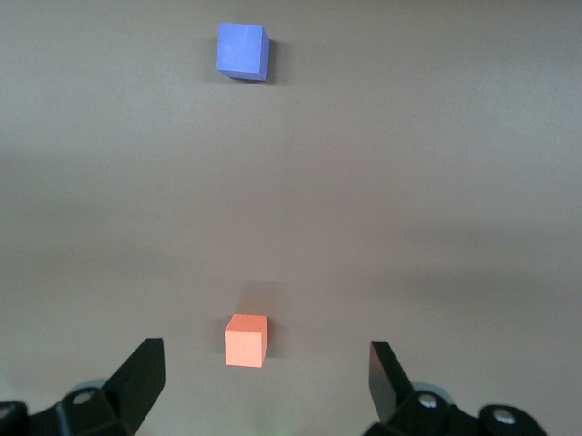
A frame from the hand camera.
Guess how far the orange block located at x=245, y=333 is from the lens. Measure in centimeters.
Its depth is about 56.7 centimeters.

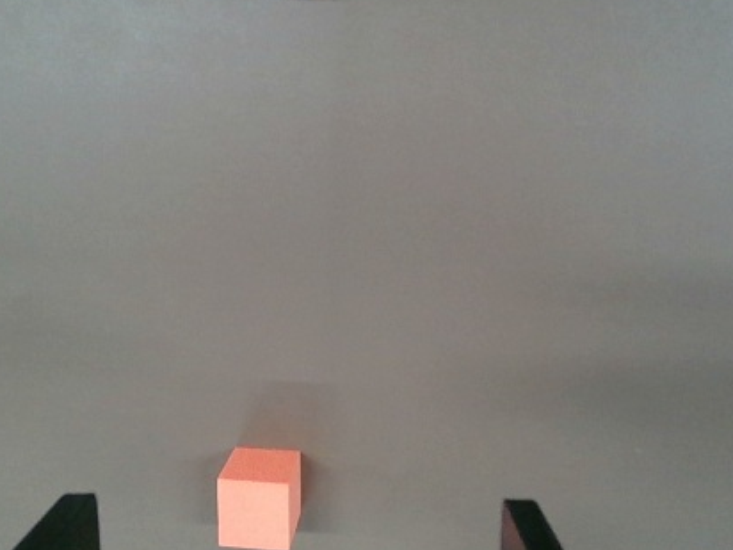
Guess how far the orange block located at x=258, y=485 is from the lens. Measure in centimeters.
Its depth is about 56.7 centimeters.

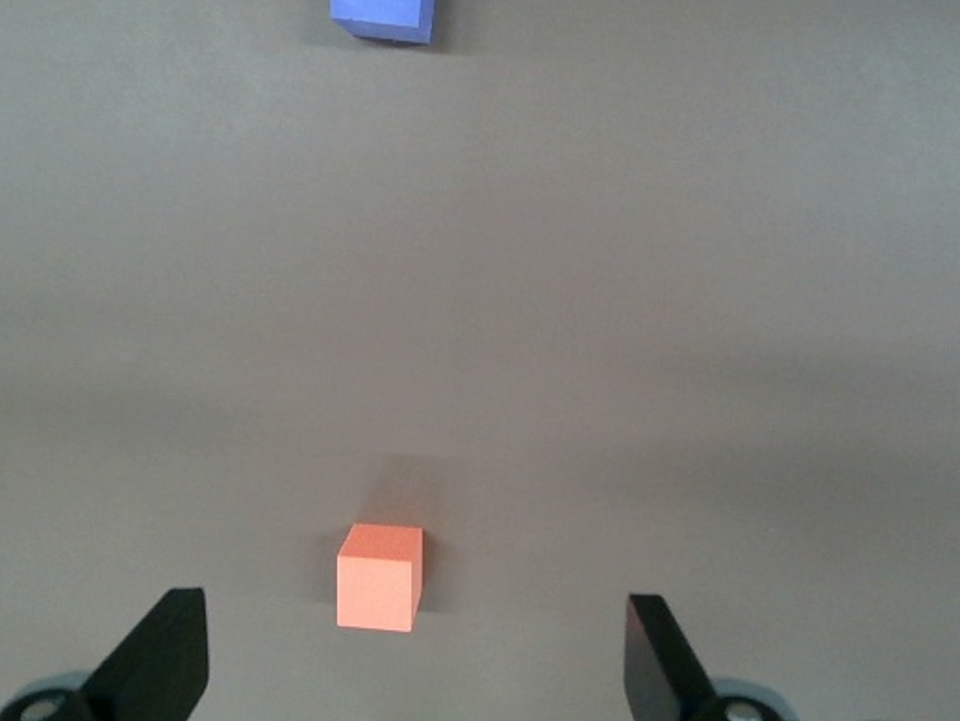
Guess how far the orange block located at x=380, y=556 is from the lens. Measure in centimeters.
Its depth is about 57.2 centimeters.

